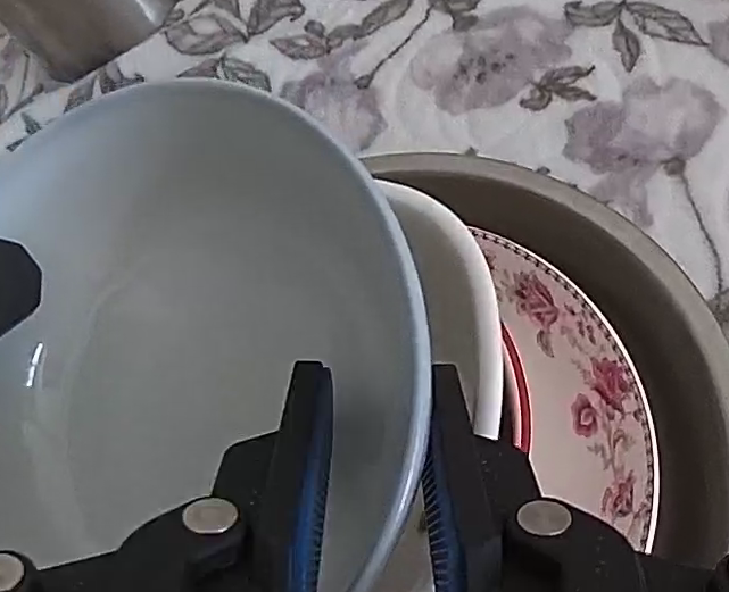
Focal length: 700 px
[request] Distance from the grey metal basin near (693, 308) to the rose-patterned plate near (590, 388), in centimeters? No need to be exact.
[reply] about 4 cm
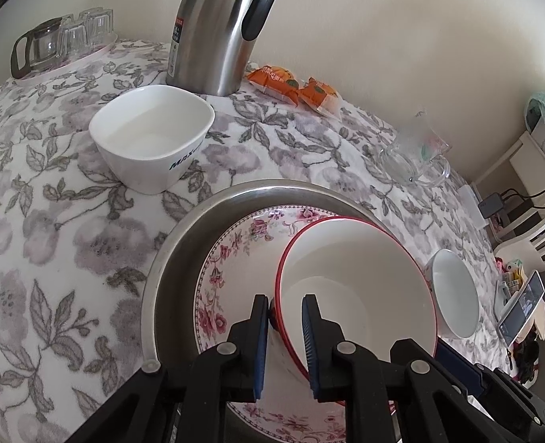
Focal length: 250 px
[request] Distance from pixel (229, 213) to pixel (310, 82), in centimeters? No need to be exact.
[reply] about 34 cm
